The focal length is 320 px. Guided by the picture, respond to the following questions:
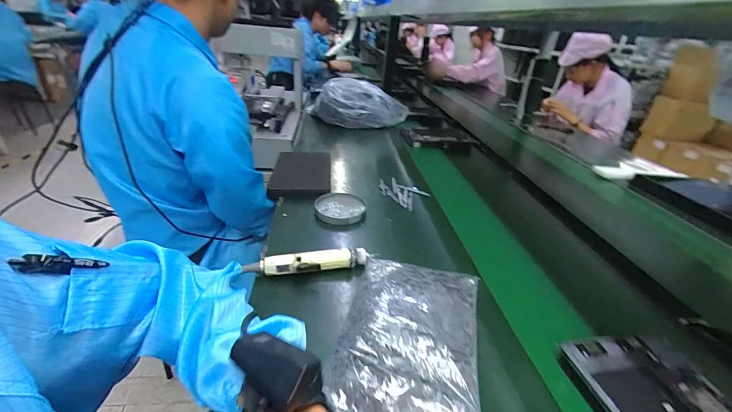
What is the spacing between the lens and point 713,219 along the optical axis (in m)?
0.827

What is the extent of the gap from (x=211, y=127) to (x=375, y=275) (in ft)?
1.368

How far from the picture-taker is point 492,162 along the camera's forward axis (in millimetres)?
1153

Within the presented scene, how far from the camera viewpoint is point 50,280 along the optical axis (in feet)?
0.685

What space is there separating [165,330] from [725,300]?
4.106ft

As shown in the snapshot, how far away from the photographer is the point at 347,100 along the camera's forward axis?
121.0 cm

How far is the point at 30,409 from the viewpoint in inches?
6.90

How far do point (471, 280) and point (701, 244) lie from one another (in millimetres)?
821

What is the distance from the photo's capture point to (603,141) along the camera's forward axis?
1916 millimetres

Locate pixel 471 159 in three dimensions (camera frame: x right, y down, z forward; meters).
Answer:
(0.397, -0.176, 1.194)

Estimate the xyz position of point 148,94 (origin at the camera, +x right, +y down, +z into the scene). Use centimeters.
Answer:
(-38.0, -19.4, 55.0)

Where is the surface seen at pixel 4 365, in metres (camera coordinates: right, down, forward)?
(-0.191, 0.084, 0.167)

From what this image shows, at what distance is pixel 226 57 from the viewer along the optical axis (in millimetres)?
1404

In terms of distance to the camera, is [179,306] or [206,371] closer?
[206,371]

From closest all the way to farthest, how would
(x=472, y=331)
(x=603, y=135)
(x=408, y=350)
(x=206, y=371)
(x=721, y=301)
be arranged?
(x=206, y=371)
(x=408, y=350)
(x=472, y=331)
(x=721, y=301)
(x=603, y=135)

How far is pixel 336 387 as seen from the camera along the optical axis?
1.188 ft

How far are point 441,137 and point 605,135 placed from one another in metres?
1.308

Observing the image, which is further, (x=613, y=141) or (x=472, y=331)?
(x=613, y=141)

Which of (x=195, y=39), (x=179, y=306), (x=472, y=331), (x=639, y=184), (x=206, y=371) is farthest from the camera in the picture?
(x=639, y=184)

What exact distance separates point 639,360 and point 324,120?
119.4 centimetres

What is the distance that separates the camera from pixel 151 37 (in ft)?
1.936

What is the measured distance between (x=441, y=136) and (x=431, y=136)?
39 millimetres
